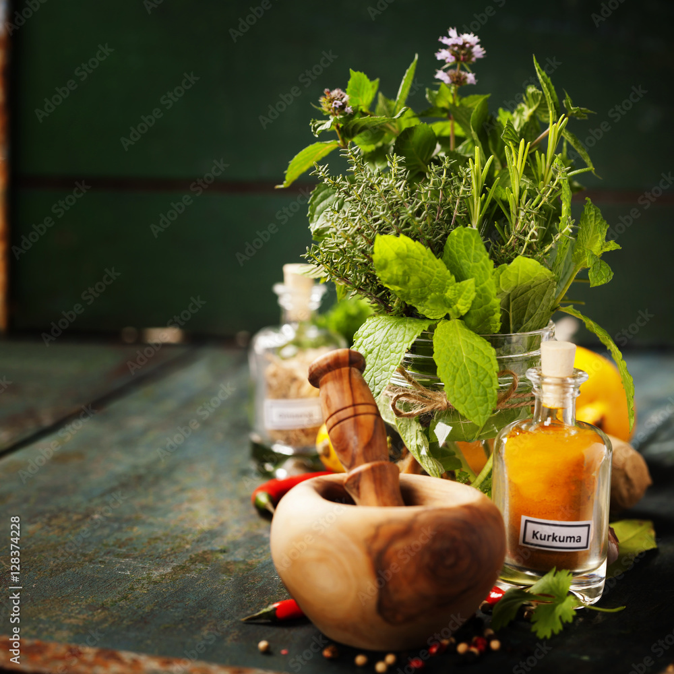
Let me know the depth of the glass bottle with turmeric. (in centimetres) A rough figure will do.
53 cm
distance from the twine tied around jar at 440,399 to the glass bottle with turmeric at 553,482 (centimetres)? A rough figure will do.
7 cm
whether the lemon at 602,395 is farther from the viewer than the wooden pestle
Reply YES or NO.
YES
